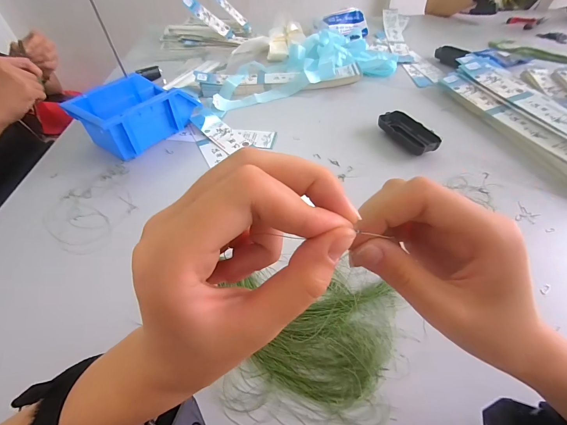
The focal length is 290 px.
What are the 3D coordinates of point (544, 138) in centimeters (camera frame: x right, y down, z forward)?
(41.5, -11.9, 46.7)

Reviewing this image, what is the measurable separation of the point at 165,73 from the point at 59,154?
1.115 feet

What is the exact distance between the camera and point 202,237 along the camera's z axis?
92 mm

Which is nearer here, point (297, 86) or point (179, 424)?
point (179, 424)

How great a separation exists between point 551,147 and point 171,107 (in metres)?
0.61

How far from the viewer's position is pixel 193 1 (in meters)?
0.80

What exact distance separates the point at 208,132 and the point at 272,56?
1.160 ft

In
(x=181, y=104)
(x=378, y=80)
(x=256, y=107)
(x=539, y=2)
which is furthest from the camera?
(x=539, y=2)

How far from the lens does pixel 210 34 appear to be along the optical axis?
0.85 m

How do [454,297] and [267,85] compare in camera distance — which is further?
[267,85]

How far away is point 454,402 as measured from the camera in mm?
260

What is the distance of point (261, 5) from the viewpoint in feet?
5.33

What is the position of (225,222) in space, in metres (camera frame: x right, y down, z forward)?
(-0.019, 0.003, 0.094)

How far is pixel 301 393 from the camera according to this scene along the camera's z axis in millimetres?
262

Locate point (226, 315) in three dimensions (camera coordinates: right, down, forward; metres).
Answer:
(-0.021, 0.038, 0.109)

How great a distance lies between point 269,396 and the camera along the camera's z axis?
262 millimetres

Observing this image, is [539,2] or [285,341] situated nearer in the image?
[285,341]

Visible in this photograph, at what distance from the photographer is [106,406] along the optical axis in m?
0.14

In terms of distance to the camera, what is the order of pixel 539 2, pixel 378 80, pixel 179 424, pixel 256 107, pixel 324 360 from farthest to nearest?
pixel 539 2 > pixel 378 80 > pixel 256 107 > pixel 324 360 > pixel 179 424

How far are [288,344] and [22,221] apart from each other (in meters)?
0.43

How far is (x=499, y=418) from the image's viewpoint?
21.3cm

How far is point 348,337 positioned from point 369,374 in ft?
0.12

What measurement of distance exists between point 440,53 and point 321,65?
1.135 ft
